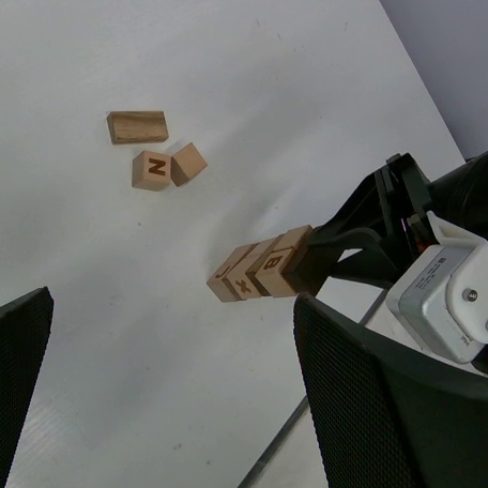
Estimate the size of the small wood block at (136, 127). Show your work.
Physical size ≈ 6.1 cm
Endpoints: (109, 127), (166, 127)
Size in pixels = 166 − 109 = 57 px
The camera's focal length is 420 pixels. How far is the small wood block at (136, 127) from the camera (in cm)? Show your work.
Distance = focal length × physical size / size in pixels = 420 × 6.1 / 57 = 44.9 cm
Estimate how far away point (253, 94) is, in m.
0.53
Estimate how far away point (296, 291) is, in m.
0.35
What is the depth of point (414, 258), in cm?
23.9
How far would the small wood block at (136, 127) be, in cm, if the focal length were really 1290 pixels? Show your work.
Distance = focal length × physical size / size in pixels = 1290 × 6.1 / 57 = 138.1 cm
